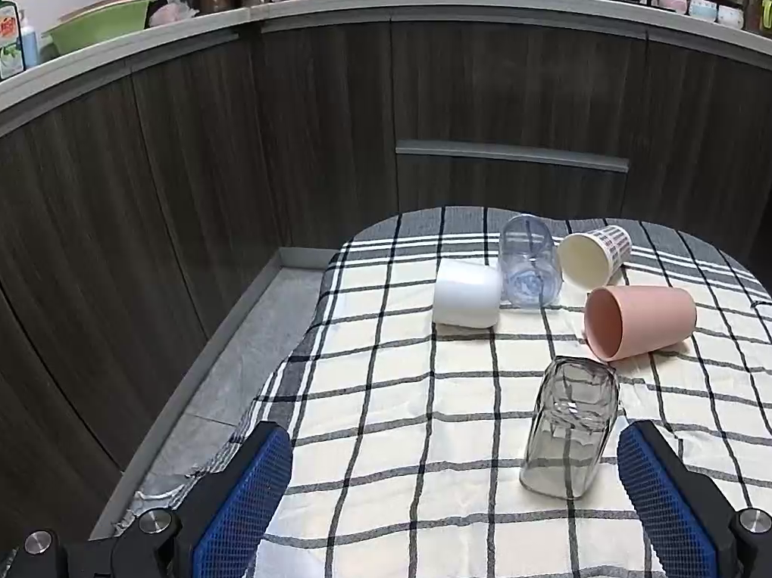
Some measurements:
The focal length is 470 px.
Someone wants to drag the pink cup seen at x=630, y=322 to the white cup seen at x=466, y=291. Do they drag it right or left in the picture?
=> Left
Across the image, toward the pink cup seen at x=630, y=322, which way does the checked cloth seen at x=407, y=564 need to go? Left or right?
=> Right
To end up at the white cup seen at x=466, y=291, does the checked cloth seen at x=407, y=564 have to move farther from the camera or closer to it?
=> Farther
